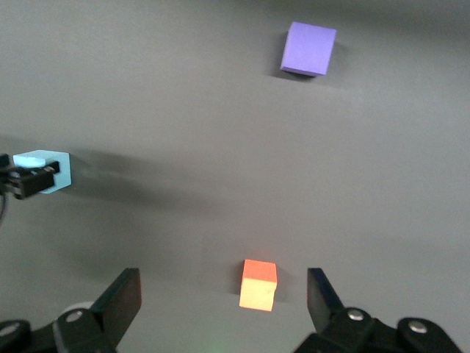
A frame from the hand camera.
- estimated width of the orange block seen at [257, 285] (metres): 0.063
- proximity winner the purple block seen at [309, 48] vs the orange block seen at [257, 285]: purple block
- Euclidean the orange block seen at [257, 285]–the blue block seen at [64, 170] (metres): 0.409
